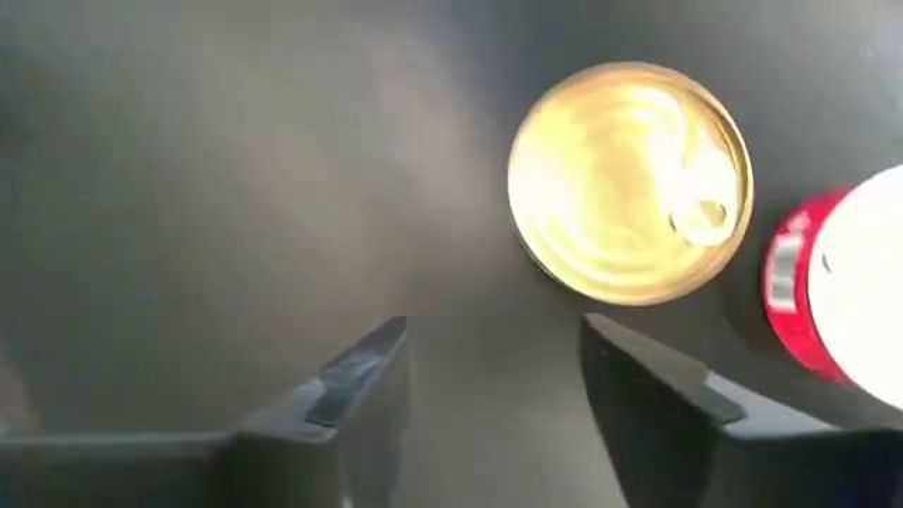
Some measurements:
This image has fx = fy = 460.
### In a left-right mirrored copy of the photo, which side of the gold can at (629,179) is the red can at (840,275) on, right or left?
left

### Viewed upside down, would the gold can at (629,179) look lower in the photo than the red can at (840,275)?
yes

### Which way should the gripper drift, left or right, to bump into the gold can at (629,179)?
right

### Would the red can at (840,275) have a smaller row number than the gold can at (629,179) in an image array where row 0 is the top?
no

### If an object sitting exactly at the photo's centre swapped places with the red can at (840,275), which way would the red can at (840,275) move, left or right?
left

